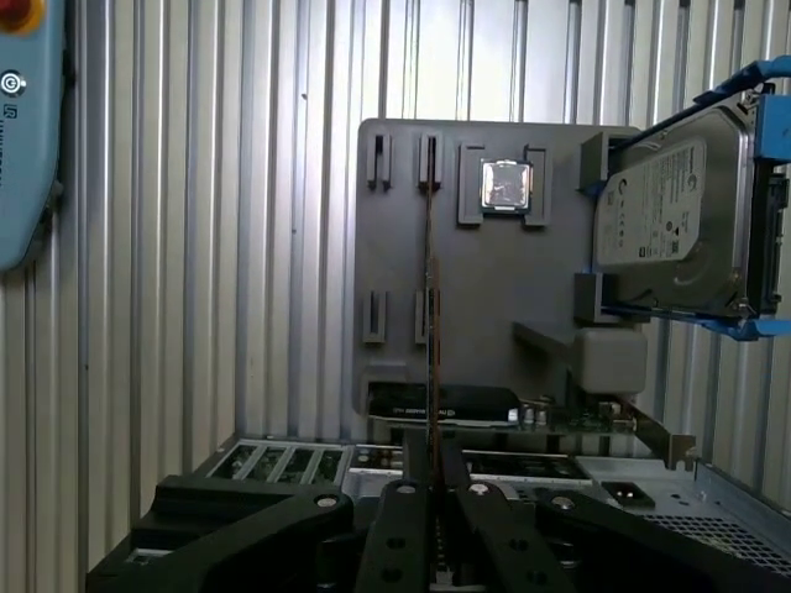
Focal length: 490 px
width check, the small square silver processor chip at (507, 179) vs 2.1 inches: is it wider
No.
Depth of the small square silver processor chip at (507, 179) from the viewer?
The small square silver processor chip at (507, 179) is at a depth of 0.336 meters.
